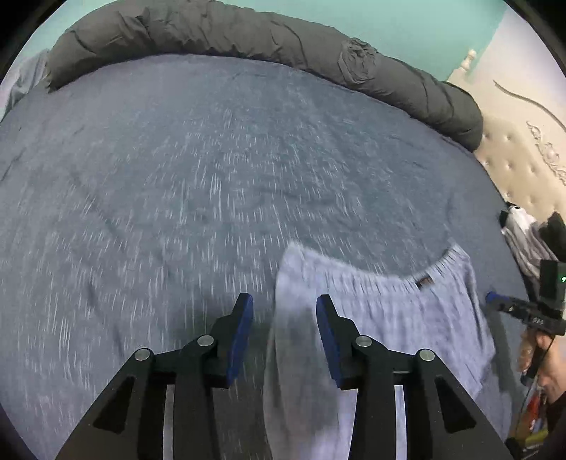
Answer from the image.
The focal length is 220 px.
Q1. Tell me whether the surface at (388, 334) is closer to the camera than the surface at (430, 209).
A1. Yep

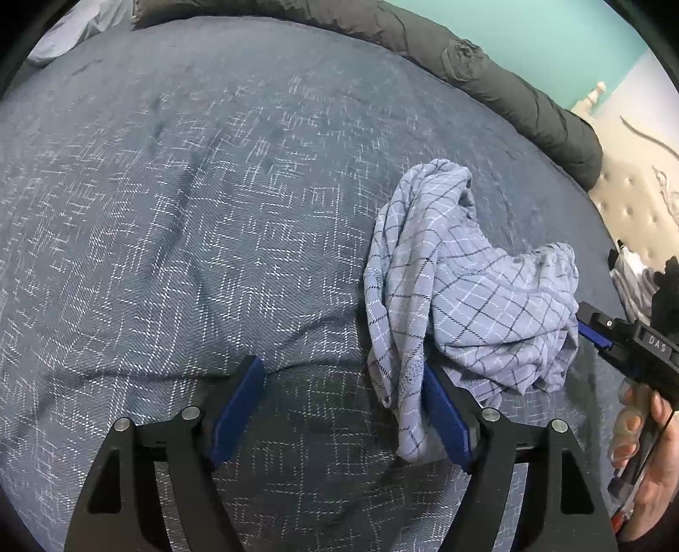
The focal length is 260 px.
Q2. Tell me whether the surface at (254, 390) is closer to the camera than the surface at (499, 138).
A2. Yep

